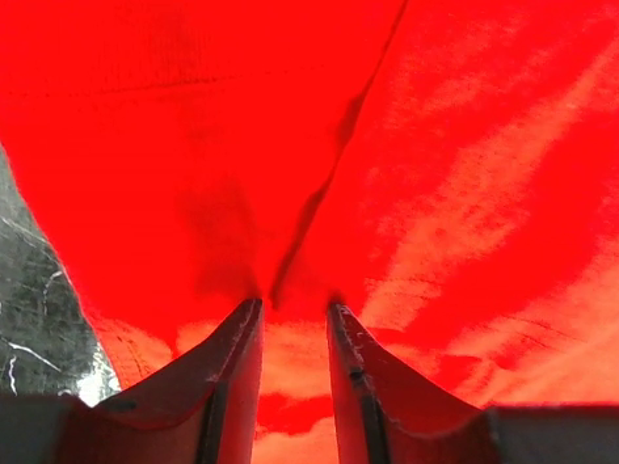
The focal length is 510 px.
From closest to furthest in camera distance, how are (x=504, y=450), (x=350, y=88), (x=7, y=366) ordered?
(x=504, y=450) < (x=350, y=88) < (x=7, y=366)

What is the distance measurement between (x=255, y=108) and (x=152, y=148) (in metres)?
0.023

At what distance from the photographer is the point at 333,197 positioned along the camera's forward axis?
4.95 inches

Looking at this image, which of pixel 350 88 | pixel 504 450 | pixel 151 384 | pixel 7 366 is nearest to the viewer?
pixel 504 450

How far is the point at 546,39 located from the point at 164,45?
0.078 m

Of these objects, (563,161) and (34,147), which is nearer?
(34,147)

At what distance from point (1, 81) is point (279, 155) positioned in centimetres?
5.6

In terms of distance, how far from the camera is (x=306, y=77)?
10.6 cm

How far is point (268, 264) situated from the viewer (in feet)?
0.450

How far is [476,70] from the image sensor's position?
0.111m

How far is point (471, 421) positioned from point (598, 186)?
118mm

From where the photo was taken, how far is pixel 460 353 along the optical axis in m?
0.160

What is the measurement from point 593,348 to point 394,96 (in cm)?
11.9

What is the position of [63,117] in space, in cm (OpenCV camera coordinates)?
(-4.6, -2.2, 9.6)

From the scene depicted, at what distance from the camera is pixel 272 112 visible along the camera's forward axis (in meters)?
0.110

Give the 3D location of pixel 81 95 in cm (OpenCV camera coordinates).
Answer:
(-4.2, -2.5, 9.5)

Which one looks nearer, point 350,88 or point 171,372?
point 171,372

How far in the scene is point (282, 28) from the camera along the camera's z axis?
0.330 feet

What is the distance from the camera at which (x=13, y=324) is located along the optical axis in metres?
0.142

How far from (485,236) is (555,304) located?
3.5cm

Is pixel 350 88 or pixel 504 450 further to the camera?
pixel 350 88

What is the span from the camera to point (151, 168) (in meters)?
0.111

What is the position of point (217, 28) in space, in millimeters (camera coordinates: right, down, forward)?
(-18, -39, 98)
